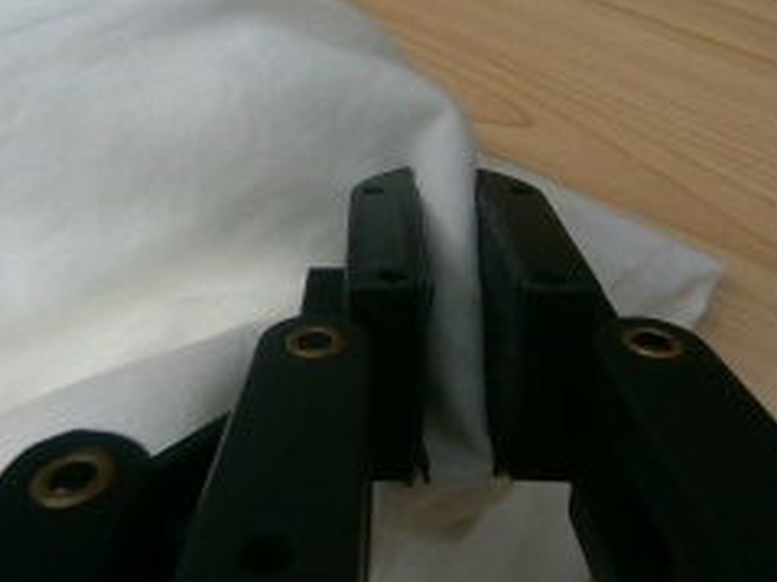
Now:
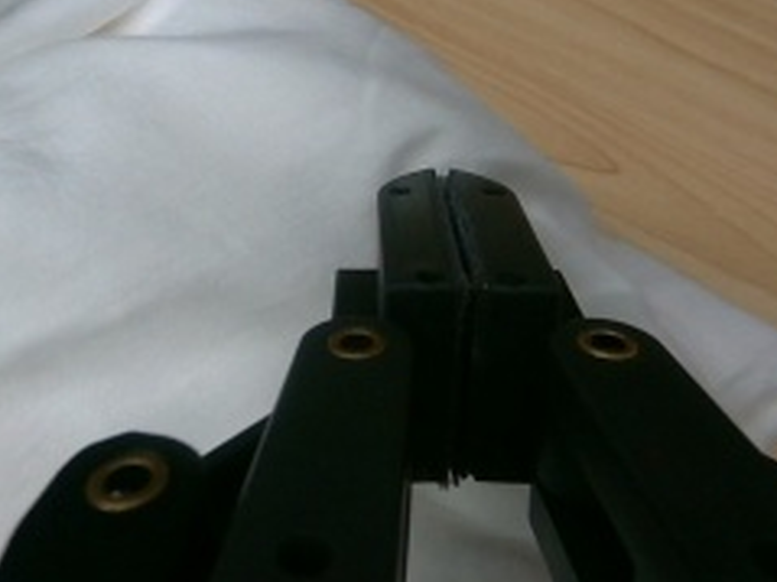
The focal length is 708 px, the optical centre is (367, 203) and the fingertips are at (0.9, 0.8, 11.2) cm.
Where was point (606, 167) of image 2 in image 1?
[520, 120]
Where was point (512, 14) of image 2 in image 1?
out of view
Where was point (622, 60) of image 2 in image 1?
[534, 12]
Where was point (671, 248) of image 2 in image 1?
[590, 198]
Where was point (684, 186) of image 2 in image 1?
[602, 134]
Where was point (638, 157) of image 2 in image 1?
[553, 108]
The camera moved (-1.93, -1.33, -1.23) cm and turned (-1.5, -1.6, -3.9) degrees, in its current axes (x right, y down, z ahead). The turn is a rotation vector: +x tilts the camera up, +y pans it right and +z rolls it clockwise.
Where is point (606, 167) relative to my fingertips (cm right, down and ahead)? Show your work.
In image 1: (520, 120)
Lens distortion: small
With the camera's turn undone = (520, 120) rotated by (1.5, 1.6, 3.9) degrees = (547, 112)
Disparity in x = 547 - 606 = -59 px
Pixels from centre = 547 - 367 = 180 px
Depth = (focal length × move right - pixels from centre × move ahead) / disparity = (708 × (-1.93) - 180 × (-1.23)) / (-59) = (-1366.44 - (-221.4)) / (-59) = -1145.04 / (-59) = 19.4 cm
Right of the camera = (x - centre x) × depth / focal length = (606 - 367) × 19.4 / 708 = 6.5 cm
Down from the camera = (y - centre y) × depth / focal length = (167 - 203) × 19.4 / 708 = -1.0 cm
Offset = (right, down, depth) - fingertips = (6.5, -1.0, 19.4) - (0.9, 0.8, 11.2) = (5.6, -1.8, 8.2) cm
Would the fingertips close on that exact spot? no
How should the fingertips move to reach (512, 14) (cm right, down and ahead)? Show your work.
In image 1: out of view, so can't triangulate
Depth by eye ≈ 22.5 cm
Right of the camera = (x - centre x) × depth / focal length = (512 - 367) × 22.5 / 708 = 4.6 cm
Down from the camera = (y - centre y) × depth / focal length = (14 - 203) × 22.5 / 708 = -6.0 cm
Offset = (right, down, depth) - fingertips = (4.6, -6.0, 22.5) - (0.9, 0.8, 11.2) = (3.7, -6.8, 11.3) cm
Would the fingertips close on that exact spot? no
